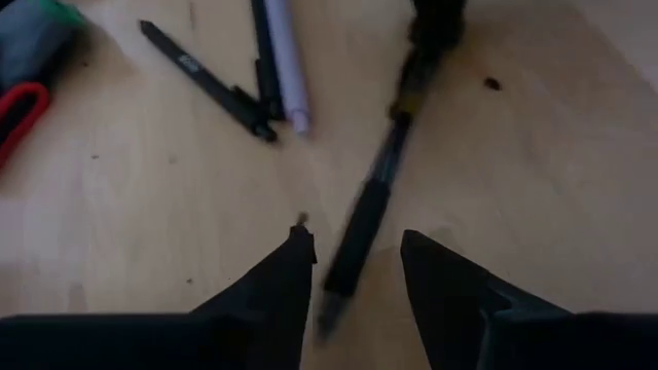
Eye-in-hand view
<question>Depth check: is the white marker at x=286, y=63 in front of the spot at x=564, y=301 from the camera's point of view?</question>
<answer>no</answer>
<question>Depth check: is the spot at x=31, y=249 in front of the spot at x=499, y=204 from the camera's point of view?</question>
<answer>no</answer>
<question>Depth check: is the spot at x=415, y=144 in front of the black stick at x=200, y=79 from the camera's point of view?</question>
<answer>yes</answer>
<question>Depth check: is the spot at x=543, y=258 in front of the spot at x=22, y=120 from the camera's point of view?</question>
<answer>yes</answer>
